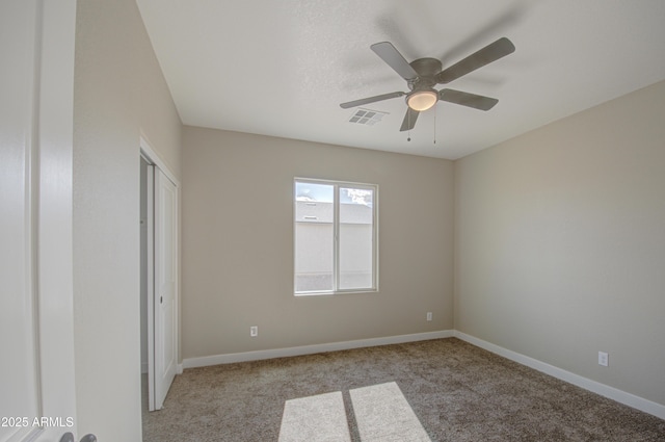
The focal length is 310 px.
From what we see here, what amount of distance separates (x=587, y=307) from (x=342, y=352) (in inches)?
108

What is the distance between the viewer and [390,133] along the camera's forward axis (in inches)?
149

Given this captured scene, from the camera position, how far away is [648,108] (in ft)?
8.61

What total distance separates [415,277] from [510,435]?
7.94ft

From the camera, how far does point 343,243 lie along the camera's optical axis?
432cm

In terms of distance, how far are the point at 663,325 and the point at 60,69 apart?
4007mm

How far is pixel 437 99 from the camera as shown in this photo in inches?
87.4

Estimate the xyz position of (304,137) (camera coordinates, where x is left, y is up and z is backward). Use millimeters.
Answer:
(358, 1081, -3969)

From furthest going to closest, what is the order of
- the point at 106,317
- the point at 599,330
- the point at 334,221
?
1. the point at 334,221
2. the point at 599,330
3. the point at 106,317

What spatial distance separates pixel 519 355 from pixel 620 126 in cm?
267

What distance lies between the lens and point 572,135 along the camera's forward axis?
3.21m

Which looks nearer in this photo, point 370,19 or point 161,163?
point 370,19

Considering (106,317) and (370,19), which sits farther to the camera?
(370,19)

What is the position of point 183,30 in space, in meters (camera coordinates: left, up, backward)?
(0.97, 1.24, -1.99)

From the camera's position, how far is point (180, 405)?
2701 mm

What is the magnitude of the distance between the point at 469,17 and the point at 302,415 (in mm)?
3135

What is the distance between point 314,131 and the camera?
374 cm

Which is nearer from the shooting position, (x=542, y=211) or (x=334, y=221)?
(x=542, y=211)

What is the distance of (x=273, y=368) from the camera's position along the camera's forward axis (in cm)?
348

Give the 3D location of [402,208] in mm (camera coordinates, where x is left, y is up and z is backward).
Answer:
(-1051, 187, -4574)

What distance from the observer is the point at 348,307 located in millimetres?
4195

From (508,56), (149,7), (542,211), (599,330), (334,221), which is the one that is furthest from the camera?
(334,221)

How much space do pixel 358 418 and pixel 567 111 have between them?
3573mm
